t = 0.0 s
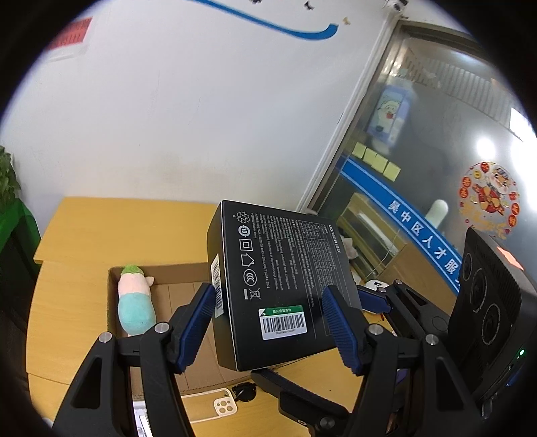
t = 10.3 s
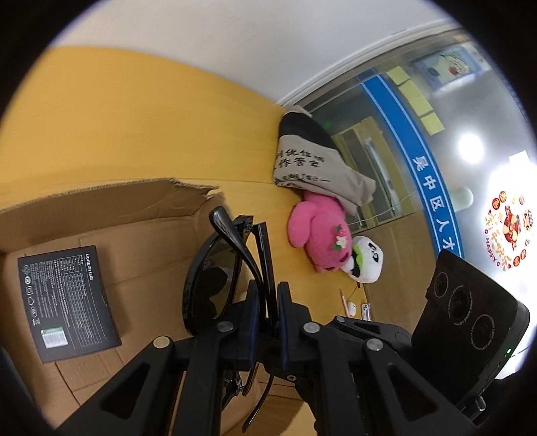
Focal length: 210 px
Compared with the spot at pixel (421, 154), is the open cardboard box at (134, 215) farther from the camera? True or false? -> False
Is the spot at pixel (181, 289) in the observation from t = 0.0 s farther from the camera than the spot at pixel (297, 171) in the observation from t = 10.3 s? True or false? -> True
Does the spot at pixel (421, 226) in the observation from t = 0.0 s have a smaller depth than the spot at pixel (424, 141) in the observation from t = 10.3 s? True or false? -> False
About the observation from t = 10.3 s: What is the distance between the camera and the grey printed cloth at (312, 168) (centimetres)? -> 49.1
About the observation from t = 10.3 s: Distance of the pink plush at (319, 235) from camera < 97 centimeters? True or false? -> True
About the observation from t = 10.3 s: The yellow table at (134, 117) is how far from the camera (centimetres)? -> 25.8
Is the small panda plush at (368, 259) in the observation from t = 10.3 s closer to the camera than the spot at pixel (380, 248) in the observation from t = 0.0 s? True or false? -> True
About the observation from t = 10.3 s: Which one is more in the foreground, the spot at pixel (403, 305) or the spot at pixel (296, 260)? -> spot at pixel (296, 260)
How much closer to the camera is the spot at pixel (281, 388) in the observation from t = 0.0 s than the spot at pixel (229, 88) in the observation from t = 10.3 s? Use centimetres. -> 42.5
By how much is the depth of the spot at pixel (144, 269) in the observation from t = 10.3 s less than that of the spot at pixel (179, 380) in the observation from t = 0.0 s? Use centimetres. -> 14.3
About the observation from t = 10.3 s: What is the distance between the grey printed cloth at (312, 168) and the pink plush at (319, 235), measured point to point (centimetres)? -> 16.9
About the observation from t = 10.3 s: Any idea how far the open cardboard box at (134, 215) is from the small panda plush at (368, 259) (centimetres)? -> 62.7
